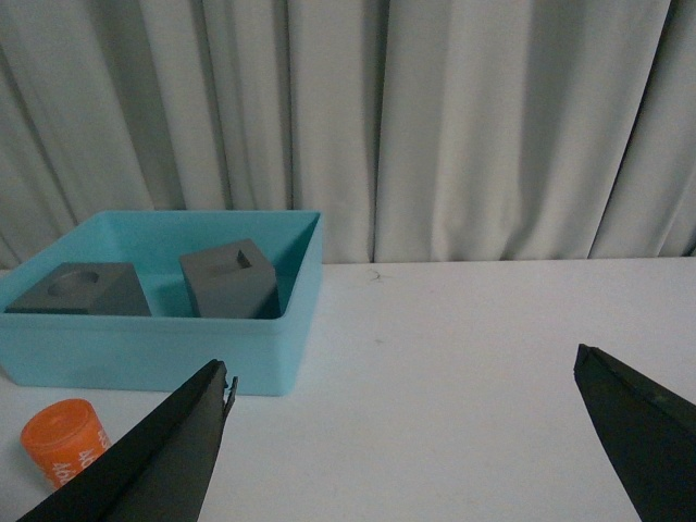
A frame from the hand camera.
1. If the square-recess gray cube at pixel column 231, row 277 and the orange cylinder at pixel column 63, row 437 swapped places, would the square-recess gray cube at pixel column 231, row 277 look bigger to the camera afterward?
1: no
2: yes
2: yes
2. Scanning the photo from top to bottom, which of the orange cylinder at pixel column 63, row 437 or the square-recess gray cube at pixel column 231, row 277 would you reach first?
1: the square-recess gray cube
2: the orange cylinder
1: the square-recess gray cube
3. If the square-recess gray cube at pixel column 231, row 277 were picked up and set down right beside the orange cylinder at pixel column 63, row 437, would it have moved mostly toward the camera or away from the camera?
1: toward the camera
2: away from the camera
1: toward the camera
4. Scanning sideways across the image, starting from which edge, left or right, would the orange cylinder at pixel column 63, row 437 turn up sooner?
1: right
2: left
2: left
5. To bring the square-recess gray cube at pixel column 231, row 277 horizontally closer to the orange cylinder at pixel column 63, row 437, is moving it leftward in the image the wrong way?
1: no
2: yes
1: no
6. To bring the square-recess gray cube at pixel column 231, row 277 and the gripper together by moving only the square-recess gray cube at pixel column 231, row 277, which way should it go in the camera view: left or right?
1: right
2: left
1: right
